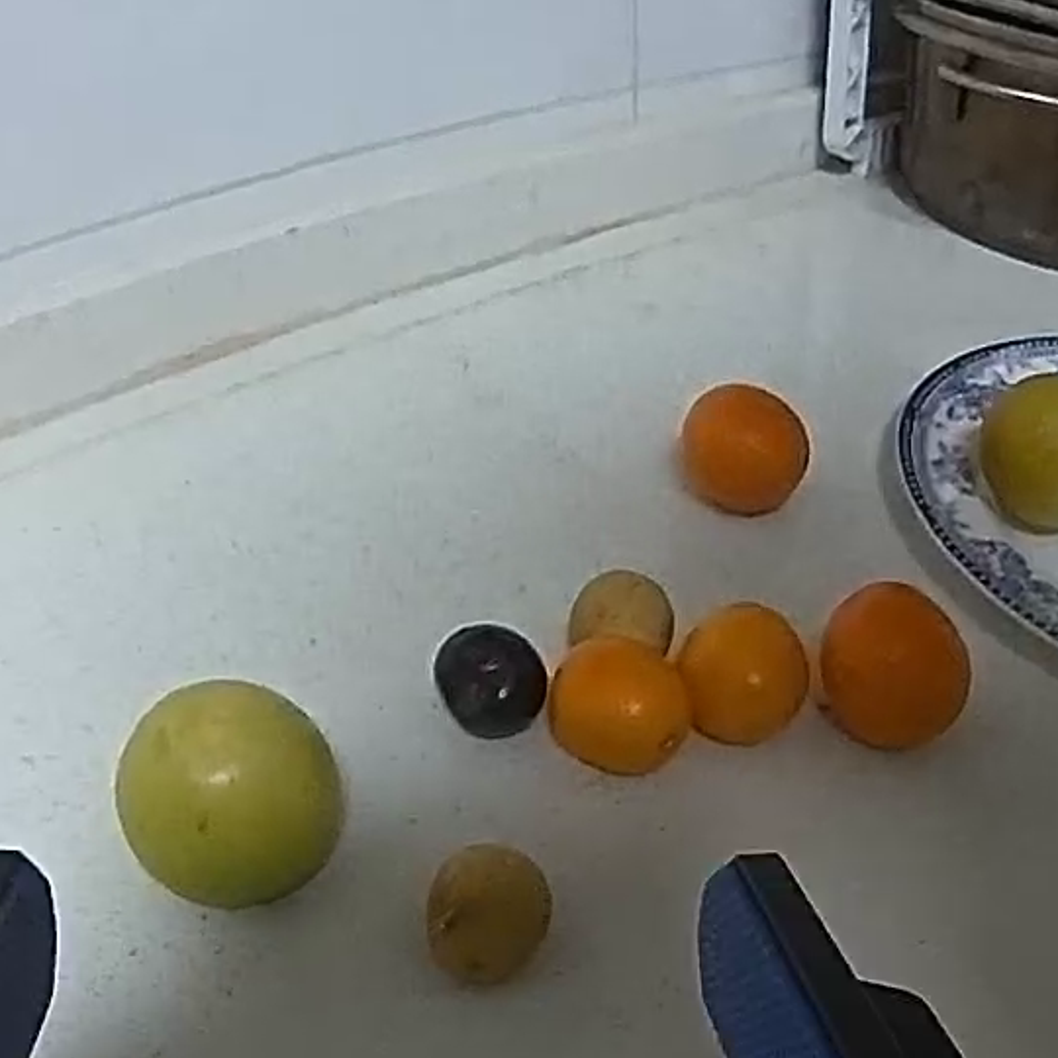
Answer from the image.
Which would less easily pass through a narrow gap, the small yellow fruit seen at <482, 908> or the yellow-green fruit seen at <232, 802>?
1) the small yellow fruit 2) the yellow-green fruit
2
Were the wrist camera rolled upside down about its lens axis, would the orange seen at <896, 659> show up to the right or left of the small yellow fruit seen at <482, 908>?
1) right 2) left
2
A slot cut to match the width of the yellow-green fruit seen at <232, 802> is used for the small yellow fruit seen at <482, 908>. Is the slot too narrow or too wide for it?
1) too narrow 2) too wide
2
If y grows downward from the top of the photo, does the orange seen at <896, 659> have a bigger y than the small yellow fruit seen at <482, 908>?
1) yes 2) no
2
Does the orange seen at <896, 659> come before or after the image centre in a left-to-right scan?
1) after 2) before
1
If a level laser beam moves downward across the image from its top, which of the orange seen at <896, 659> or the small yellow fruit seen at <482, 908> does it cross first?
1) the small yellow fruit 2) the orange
2
